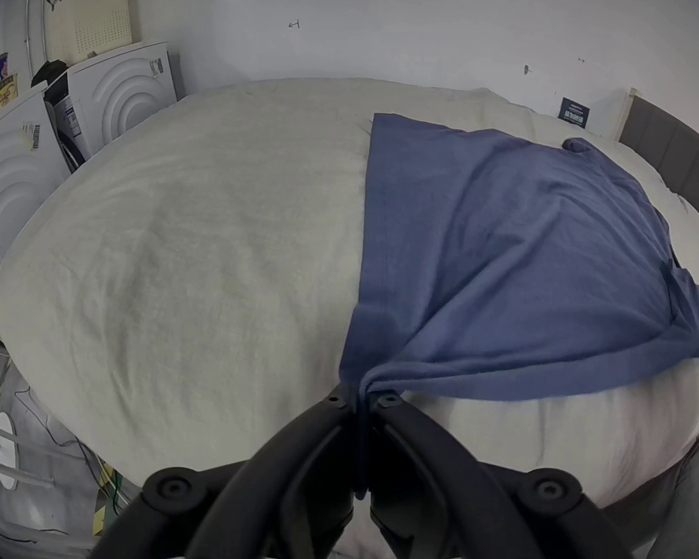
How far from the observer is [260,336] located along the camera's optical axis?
0.170 metres

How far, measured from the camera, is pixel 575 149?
0.380m

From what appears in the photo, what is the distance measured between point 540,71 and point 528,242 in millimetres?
1151

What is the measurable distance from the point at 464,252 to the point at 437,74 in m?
1.032

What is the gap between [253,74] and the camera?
89.3 centimetres

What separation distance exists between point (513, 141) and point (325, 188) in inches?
13.76

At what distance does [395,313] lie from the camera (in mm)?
176

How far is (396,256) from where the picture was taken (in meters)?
0.210

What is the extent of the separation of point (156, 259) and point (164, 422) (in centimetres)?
15.5

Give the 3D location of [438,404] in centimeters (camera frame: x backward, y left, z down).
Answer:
(-14.1, -5.3, 7.6)

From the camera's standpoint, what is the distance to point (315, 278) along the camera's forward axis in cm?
19.9

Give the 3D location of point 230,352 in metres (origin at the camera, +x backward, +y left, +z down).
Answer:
(-0.162, 0.081, 0.050)

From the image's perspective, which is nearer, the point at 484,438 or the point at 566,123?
the point at 484,438

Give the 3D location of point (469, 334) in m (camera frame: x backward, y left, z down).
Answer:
(-0.166, -0.083, 0.039)

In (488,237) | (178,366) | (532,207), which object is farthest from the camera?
(532,207)

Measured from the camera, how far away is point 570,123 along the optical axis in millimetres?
769

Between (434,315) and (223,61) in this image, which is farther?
(223,61)

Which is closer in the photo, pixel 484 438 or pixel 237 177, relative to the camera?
pixel 484 438

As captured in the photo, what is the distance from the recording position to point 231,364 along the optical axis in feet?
0.517

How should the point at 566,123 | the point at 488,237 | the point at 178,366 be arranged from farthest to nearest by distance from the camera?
the point at 566,123 → the point at 488,237 → the point at 178,366

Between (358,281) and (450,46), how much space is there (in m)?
1.117

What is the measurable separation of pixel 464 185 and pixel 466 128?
255mm

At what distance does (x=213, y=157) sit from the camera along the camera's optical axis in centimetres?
33.6
